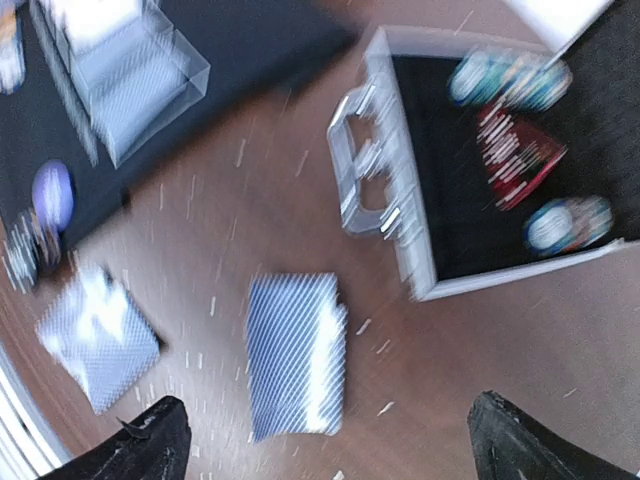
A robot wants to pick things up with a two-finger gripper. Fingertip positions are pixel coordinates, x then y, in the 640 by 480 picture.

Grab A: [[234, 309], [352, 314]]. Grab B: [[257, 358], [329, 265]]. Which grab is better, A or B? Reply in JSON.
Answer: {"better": "A", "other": "finger_hits_object"}

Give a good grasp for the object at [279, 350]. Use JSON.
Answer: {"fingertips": [[234, 364], [356, 359]]}

